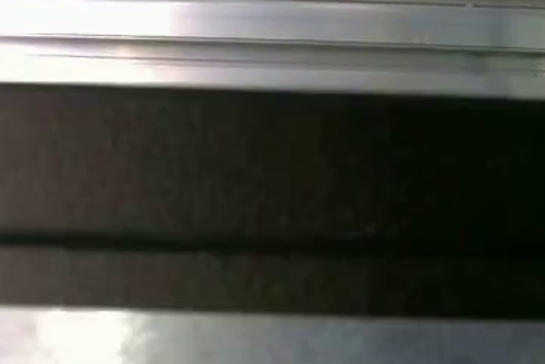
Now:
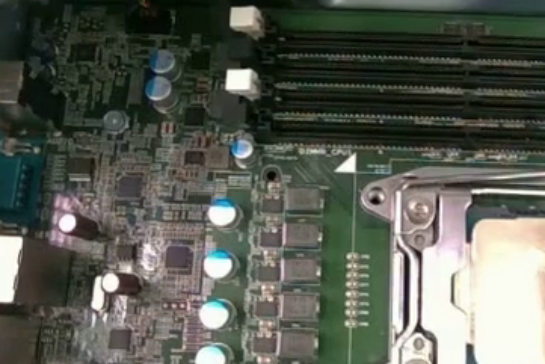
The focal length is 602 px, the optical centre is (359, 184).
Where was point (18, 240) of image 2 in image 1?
out of view
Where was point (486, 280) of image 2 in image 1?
out of view
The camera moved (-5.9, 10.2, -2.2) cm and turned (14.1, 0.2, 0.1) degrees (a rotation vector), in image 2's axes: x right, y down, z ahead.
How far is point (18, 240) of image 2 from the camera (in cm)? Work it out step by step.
In image 1: out of view, so can't triangulate
Estimated depth ≈ 14.9 cm
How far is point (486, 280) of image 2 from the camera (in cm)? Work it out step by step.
In image 1: out of view, so can't triangulate
Estimated depth ≈ 17.0 cm
